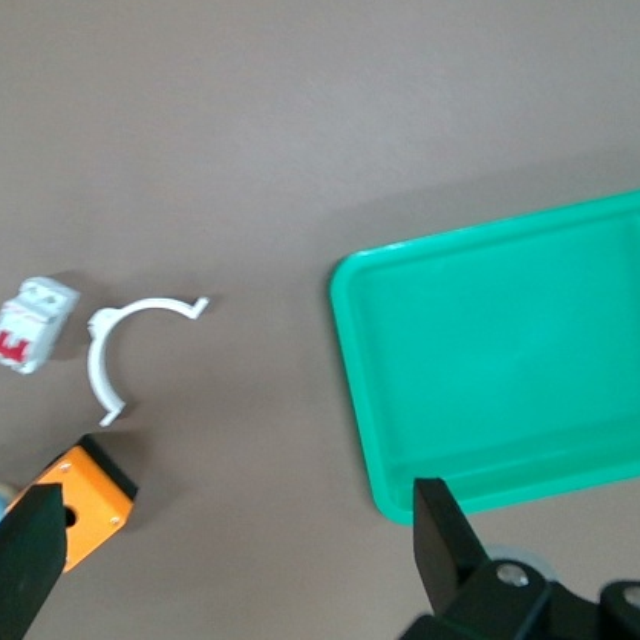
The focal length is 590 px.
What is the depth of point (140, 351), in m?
0.561
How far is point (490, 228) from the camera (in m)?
0.532
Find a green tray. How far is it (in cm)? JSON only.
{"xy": [528, 360], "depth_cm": 56.3}
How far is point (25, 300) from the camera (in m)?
0.508
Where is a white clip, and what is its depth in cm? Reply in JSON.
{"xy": [103, 319], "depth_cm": 54.4}
